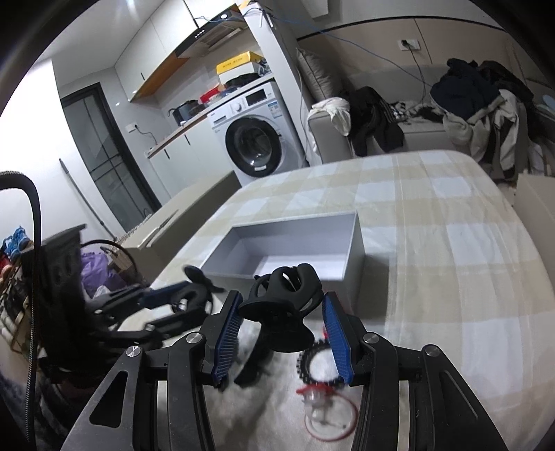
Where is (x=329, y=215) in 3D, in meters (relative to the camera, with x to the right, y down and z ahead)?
(0.052, -0.028, 0.239)

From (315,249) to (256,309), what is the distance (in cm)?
18.0

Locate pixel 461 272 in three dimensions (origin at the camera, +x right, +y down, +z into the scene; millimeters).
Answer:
(193, 34, 171)

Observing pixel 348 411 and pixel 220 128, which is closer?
pixel 348 411

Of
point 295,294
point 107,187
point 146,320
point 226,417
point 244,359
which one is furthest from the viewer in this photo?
point 107,187

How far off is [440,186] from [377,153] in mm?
781

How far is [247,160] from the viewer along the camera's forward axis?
4.980 ft

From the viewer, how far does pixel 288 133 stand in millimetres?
1285

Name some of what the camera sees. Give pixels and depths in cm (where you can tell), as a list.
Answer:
- black spiked bracelet [319,361]
- white fluffy mat [278,409]: 14.5 cm
- clear pendant [326,409]
- washing machine [253,139]: 145.2 cm

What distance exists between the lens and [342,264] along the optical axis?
256mm

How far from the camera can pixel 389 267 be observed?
224mm

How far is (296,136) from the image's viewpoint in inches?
51.69

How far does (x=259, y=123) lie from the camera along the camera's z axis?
124.5 cm

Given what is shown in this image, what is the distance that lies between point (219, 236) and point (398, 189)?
0.376 m

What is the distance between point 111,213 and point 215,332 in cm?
170.5

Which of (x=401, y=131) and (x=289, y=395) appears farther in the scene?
(x=401, y=131)

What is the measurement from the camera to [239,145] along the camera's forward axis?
1462 mm

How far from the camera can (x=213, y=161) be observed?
1745mm
